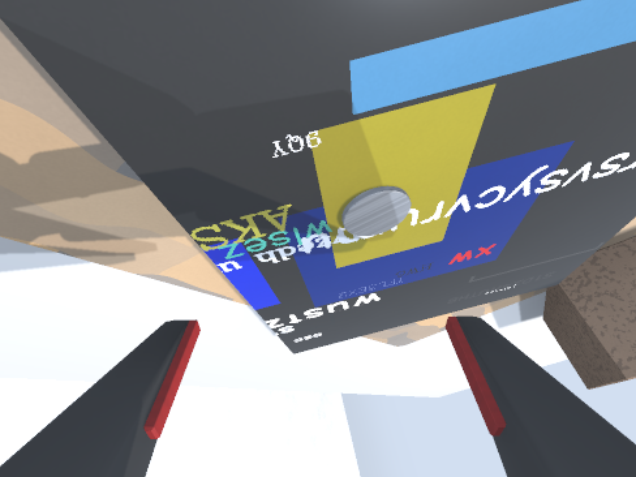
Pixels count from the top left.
<question>Please tell me the depth of the book located at (356, 112) as seen from the camera. Use a full sentence.</question>
<answer>Relative to the camera, the book located at (356, 112) sits at a depth of 60 millimeters.</answer>
<question>does pixel (536, 99) sit closer to the lens than pixel (518, 175) does</question>
<answer>Yep.</answer>
<question>I'm wondering how far pixel (536, 99) is from pixel (124, 253). Use a full sentence.</question>
<answer>The real-world distance between pixel (124, 253) and pixel (536, 99) is approximately 115 millimeters.</answer>
<question>Tell me how far into the scene the coin located at (375, 211) sits, measured from the camera. Use a full sentence.</question>
<answer>From the viewpoint of this photo, the coin located at (375, 211) is 84 millimeters away.</answer>
<question>Is pixel (282, 222) nearer to the camera than pixel (501, 280), or the other way round? Use a full sentence.</question>
<answer>Looking at pixel (501, 280) and pixel (282, 222), what sits nearer the lens is pixel (282, 222).</answer>
<question>how far is it the book located at (356, 112) to the coin located at (375, 211)
Use a full sentence.</question>
<answer>The distance from the book located at (356, 112) to the coin located at (375, 211) is 30 millimeters.</answer>
<question>pixel (124, 253) further from lens than pixel (293, 432)</question>
<answer>Nope.</answer>
<question>what depth is pixel (107, 241) at
Use a full sentence.</question>
<answer>From the lens, pixel (107, 241) is about 92 millimeters away.</answer>
